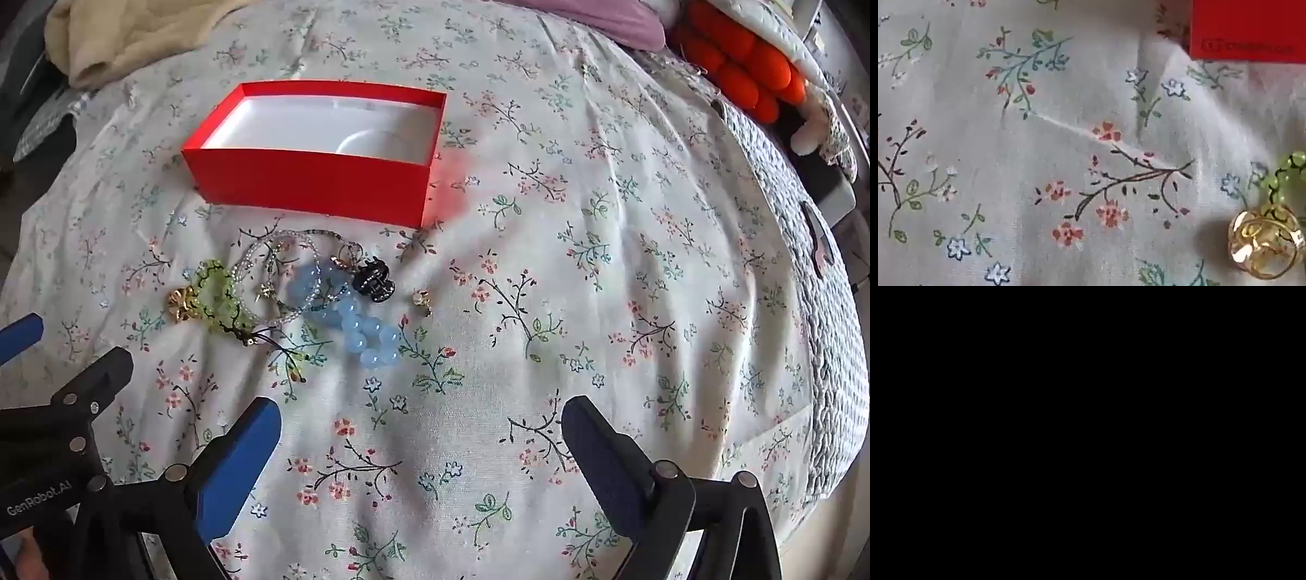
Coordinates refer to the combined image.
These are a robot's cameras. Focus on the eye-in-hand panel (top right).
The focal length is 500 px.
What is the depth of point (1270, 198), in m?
0.189
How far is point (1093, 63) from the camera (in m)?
0.216
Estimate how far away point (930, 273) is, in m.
0.177
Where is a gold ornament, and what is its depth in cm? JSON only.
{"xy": [1266, 240], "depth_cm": 17.9}
